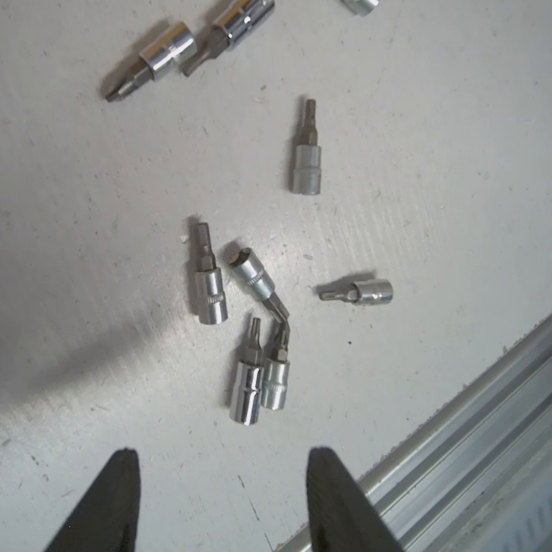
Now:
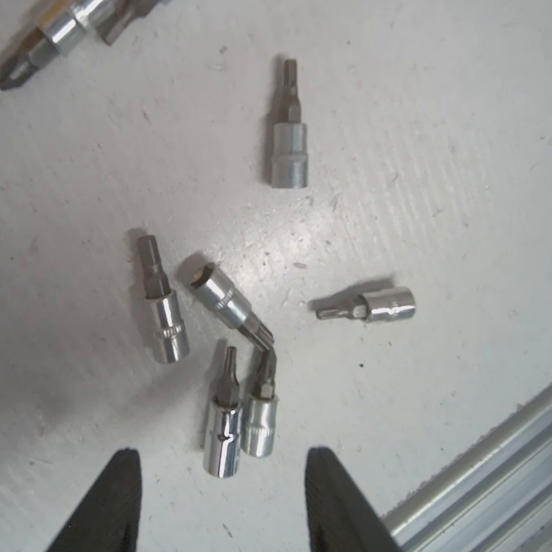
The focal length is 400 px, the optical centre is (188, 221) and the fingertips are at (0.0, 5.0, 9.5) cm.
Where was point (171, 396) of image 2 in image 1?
[206, 357]
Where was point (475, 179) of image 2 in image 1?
[433, 201]
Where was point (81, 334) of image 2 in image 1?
[142, 299]
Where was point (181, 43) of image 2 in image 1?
[234, 80]
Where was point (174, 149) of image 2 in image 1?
[224, 158]
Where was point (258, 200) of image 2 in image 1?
[280, 203]
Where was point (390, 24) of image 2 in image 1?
[377, 81]
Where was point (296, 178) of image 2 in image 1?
[313, 186]
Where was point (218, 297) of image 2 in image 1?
[252, 276]
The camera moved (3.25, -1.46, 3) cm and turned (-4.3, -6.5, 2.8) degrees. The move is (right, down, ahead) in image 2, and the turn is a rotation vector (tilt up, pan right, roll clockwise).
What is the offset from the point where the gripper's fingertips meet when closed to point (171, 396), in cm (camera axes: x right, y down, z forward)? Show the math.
In image 1: (206, 357)
Lens distortion: small
Without the rotation = (206, 357) rotated by (4.3, 6.5, -2.8) degrees = (257, 324)
Parallax in x = 257 - 171 = 86 px
Pixels from centre = 257 - 188 = 69 px
Depth = (focal length · move right - pixels from centre · move ahead) / parallax = (400 · 3.25 - 69 · 3) / 86 = (1300 - 207) / 86 = 1093 / 86 = 12.7 cm
Right of the camera ≈ -0.6 cm
Down from the camera ≈ 5.2 cm
Offset = (right, down, depth) - fingertips = (-0.6, 5.2, 12.7) - (0.0, 5.0, 9.5) = (-0.6, 0.2, 3.2) cm
Between the fingers? no
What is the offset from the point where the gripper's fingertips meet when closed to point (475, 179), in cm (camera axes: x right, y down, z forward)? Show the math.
In image 1: (433, 201)
Lens distortion: small
Without the rotation = (433, 201) rotated by (4.3, 6.5, -2.8) degrees = (501, 154)
Parallax in x = 501 - 475 = 26 px
Pixels from centre = 501 - 188 = 313 px
Depth = (focal length · move right - pixels from centre · move ahead) / parallax = (400 · 3.25 - 313 · 3) / 26 = (1300 - 939) / 26 = 361 / 26 = 13.9 cm
Right of the camera = (x - centre x) · depth / focal length = (475 - 188) · 13.9 / 400 = 10.0 cm
Down from the camera = (y - centre y) · depth / focal length = (179 - 221) · 13.9 / 400 = -1.5 cm
Offset = (right, down, depth) - fingertips = (10.0, -1.5, 13.9) - (0.0, 5.0, 9.5) = (10.0, -6.5, 4.4) cm
Between the fingers? no
